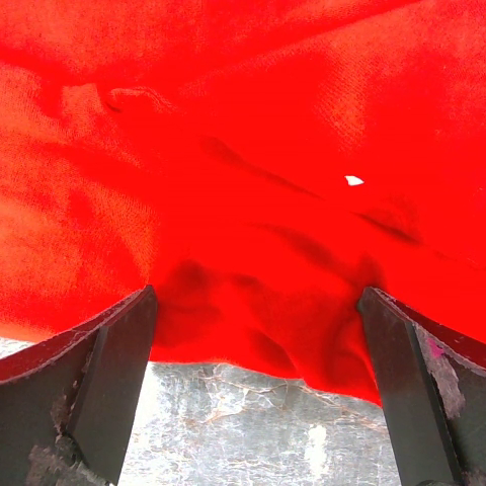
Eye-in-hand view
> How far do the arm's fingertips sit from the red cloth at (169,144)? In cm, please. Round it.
7 cm.
